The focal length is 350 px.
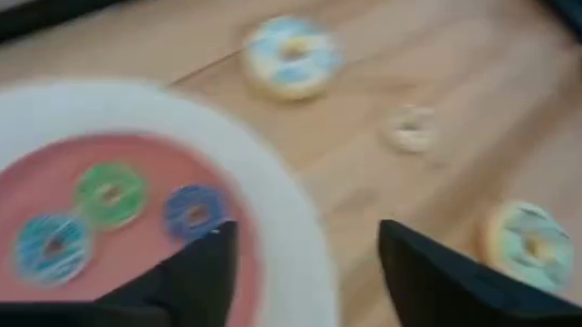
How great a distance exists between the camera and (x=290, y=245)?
11.26 inches

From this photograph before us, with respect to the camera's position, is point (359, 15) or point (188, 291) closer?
point (188, 291)

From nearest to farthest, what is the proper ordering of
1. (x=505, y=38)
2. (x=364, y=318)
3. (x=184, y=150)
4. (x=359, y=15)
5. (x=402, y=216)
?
(x=184, y=150), (x=364, y=318), (x=402, y=216), (x=359, y=15), (x=505, y=38)

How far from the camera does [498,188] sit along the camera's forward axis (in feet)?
1.202

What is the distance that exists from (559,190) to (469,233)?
13.5cm

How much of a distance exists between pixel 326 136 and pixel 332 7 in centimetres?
16.0

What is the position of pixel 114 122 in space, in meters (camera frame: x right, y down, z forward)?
(-0.144, -0.033, 0.283)

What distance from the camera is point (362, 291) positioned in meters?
0.291

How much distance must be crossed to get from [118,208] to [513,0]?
0.545m

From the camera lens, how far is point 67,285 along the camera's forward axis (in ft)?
0.744

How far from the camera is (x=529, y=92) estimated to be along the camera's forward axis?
1.408 ft

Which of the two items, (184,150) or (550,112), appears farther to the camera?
(550,112)

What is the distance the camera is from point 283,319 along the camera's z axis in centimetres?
26.4

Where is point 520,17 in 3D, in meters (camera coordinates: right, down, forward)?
(0.300, -0.190, 0.476)

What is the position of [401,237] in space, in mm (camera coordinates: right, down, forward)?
(29, 19, 92)

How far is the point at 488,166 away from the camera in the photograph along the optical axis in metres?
0.373

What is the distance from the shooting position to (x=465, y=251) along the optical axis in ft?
1.084

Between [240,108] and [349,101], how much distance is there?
0.110m

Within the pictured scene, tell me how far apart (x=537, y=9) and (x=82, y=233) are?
599 mm

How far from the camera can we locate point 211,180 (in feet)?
0.856

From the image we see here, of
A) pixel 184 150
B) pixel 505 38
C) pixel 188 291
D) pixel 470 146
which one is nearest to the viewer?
pixel 188 291

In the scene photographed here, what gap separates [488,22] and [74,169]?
1.606 ft

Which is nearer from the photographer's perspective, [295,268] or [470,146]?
[295,268]
